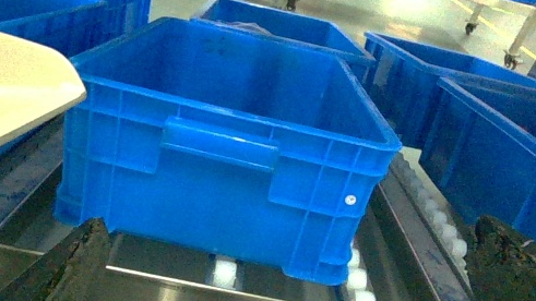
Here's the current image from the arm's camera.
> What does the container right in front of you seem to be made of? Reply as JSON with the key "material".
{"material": "plastic"}
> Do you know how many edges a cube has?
12 edges
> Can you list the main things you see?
Blue bins, metal rails with rollers, dark gripper fingers, a pale curved object
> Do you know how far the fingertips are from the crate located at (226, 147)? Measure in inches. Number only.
10.6
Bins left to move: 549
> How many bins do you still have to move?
549 bins
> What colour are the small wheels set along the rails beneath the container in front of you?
White
